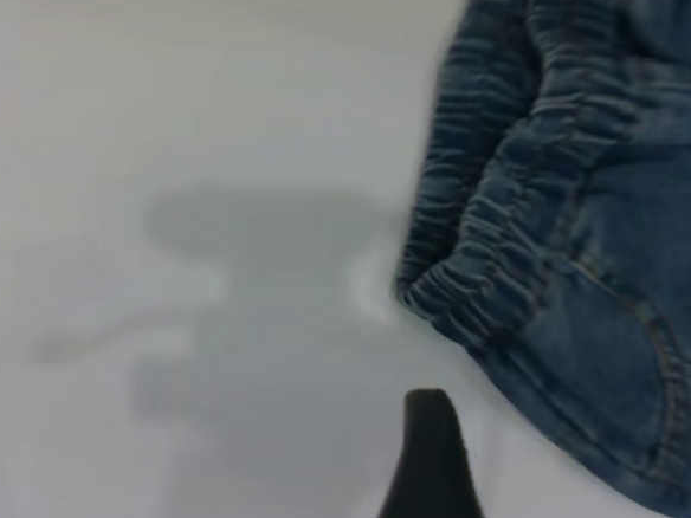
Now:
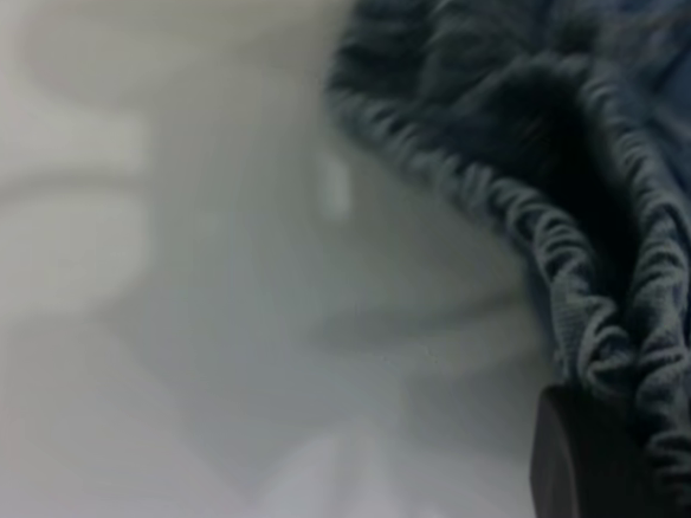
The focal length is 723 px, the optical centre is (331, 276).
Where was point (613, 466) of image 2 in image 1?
on the gripper
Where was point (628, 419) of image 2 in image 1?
on the gripper
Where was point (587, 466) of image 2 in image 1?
on the gripper
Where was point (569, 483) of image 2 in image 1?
on the gripper
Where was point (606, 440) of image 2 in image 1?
on the gripper
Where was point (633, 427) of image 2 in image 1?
on the gripper
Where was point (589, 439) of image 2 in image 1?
on the gripper
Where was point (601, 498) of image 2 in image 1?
on the gripper
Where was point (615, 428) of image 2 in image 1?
on the gripper
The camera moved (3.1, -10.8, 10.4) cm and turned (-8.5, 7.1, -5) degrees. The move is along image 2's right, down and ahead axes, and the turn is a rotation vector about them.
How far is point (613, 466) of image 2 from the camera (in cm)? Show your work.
Match in image 1: it moves with the camera, so can't triangulate
Estimated depth ≈ 10.0 cm
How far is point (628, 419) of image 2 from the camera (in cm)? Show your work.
Match in image 1: it moves with the camera, so can't triangulate
Estimated depth ≈ 11.4 cm
